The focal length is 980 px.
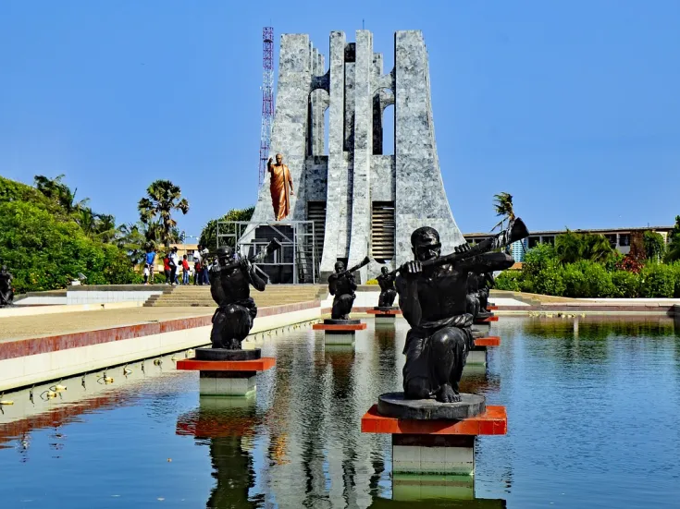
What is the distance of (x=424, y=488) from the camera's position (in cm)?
647

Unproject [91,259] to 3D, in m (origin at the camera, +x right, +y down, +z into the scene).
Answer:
(-10.65, 0.20, 41.58)

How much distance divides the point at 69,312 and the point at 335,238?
2038cm

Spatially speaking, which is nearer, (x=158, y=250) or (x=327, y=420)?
(x=327, y=420)

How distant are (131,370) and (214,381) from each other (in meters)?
3.38

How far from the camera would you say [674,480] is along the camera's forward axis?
6782 millimetres

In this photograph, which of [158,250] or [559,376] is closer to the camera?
[559,376]

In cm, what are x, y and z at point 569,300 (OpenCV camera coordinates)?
(850, 171, 3630)

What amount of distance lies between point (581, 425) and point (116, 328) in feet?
24.5

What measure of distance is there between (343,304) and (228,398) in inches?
340

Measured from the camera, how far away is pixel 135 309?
90.9ft

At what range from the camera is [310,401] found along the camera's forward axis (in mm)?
10590

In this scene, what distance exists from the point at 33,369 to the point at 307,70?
3674 centimetres

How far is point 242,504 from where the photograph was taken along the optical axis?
607 cm

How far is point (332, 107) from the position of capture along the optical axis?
45407 mm

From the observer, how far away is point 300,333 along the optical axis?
2271 centimetres

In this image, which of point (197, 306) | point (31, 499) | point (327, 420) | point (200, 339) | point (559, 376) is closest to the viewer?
point (31, 499)

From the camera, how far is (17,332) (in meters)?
15.5

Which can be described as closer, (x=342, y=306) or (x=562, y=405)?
(x=562, y=405)

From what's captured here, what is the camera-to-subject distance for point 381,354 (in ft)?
54.1

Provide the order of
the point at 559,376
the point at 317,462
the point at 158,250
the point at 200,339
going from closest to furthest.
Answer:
the point at 317,462
the point at 559,376
the point at 200,339
the point at 158,250

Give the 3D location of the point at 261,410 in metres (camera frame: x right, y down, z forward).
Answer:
(-0.79, 1.58, 9.85)

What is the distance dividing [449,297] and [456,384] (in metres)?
0.64
